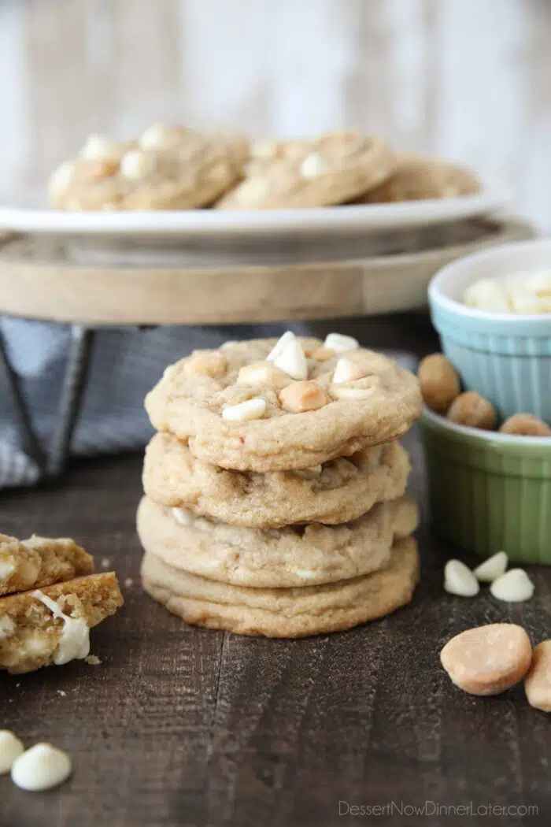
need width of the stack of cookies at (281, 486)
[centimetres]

7.9

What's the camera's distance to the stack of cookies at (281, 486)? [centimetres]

40.7

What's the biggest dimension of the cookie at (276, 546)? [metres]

0.077

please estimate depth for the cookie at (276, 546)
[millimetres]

417

